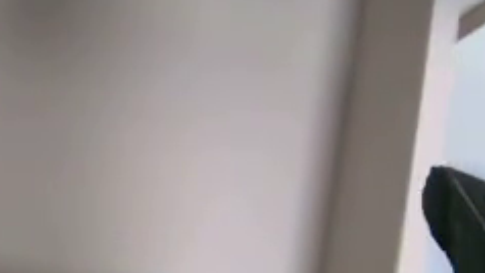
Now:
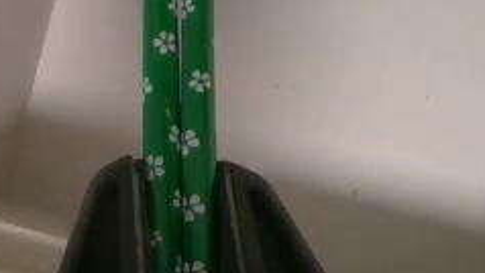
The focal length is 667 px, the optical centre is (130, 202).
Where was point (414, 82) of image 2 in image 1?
[223, 224]
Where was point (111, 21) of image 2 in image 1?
out of view
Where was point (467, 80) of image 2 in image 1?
[260, 221]
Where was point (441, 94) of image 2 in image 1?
[243, 232]
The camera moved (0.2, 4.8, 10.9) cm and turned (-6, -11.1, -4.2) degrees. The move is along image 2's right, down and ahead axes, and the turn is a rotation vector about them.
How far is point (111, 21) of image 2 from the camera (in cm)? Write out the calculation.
Same point in image 1: out of view, so can't triangulate
Depth ≈ 44.4 cm
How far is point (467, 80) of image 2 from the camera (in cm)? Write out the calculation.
Same point in image 1: (260, 221)
Lens distortion: small
Without the rotation = (260, 221) rotated by (6, 11.1, 4.2) degrees = (402, 165)
Parallax in y = 165 − 80 = 85 px
Pixels from centre = 165 − 202 = -37 px
Depth = (focal length × move down − pixels from centre × move ahead) ÷ parallax = (667 × 4.8 − (-37) × 10.9) ÷ 85 = (3201.6 − (-403.3)) ÷ 85 = 3604.9 ÷ 85 = 42.4 cm
